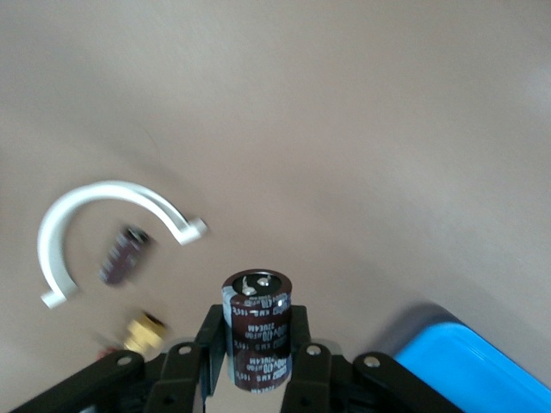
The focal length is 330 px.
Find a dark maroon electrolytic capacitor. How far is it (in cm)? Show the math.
Location: (257, 332)
Edges: (256, 269), (256, 392)
Size in the image = 392 − 269 = 123 px
Physical size ≈ 5.2 cm
Distance = focal length × physical size / size in the image = 330 × 5.2 / 123 = 14.0 cm
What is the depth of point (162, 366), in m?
0.12
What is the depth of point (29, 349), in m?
0.41
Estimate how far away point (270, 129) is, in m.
0.34
